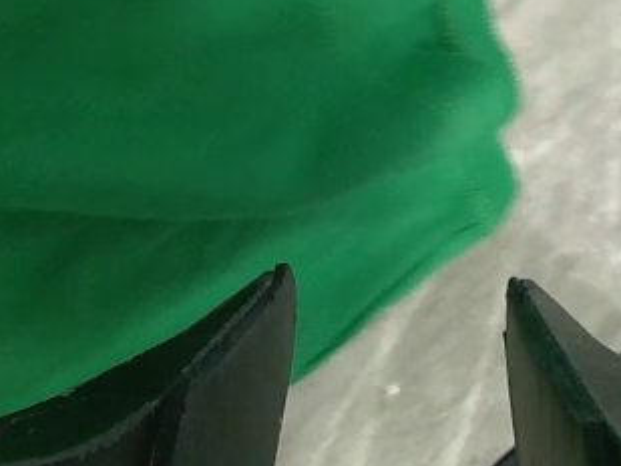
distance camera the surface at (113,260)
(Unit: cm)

15.7cm

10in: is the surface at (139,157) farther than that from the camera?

no

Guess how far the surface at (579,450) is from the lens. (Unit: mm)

76mm

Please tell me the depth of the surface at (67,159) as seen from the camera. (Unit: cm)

13.7cm

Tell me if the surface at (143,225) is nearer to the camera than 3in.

no

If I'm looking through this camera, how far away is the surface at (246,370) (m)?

0.116m

